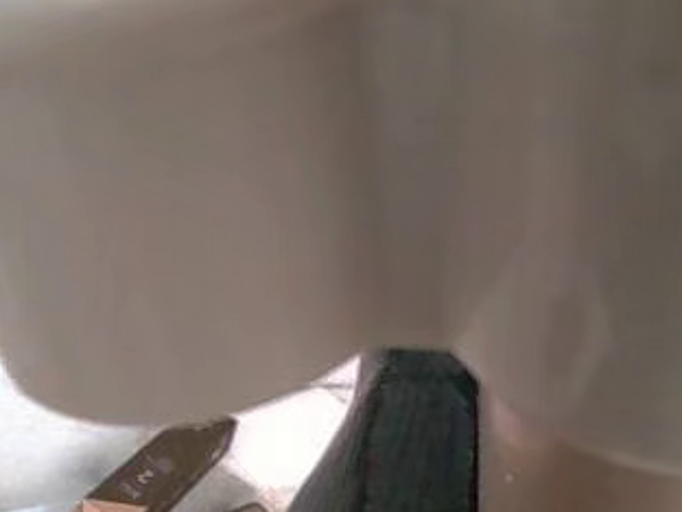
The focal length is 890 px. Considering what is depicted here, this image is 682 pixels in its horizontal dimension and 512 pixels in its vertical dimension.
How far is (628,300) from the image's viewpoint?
0.059 metres

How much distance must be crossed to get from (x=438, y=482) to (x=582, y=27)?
1.33 inches

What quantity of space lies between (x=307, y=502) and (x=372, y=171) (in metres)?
0.029

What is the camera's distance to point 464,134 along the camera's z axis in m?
0.060

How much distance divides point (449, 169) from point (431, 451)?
2.2cm

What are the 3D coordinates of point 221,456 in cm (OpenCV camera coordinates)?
(-11.1, 18.9, 83.4)

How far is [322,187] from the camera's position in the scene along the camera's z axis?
2.47 inches

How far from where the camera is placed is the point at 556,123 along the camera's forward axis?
0.056m

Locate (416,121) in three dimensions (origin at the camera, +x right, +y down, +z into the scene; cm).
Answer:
(0.5, -0.9, 6.1)

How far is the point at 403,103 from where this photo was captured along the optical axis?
60mm

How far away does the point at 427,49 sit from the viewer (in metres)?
0.058

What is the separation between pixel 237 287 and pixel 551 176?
2.4cm

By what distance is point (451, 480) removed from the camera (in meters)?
0.065

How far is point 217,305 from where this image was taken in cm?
6.7

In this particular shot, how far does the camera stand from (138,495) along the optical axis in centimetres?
73.7

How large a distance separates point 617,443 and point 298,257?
28 mm

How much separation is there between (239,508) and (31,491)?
0.177 metres

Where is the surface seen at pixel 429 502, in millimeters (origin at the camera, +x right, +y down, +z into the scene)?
(7, 18, 64)
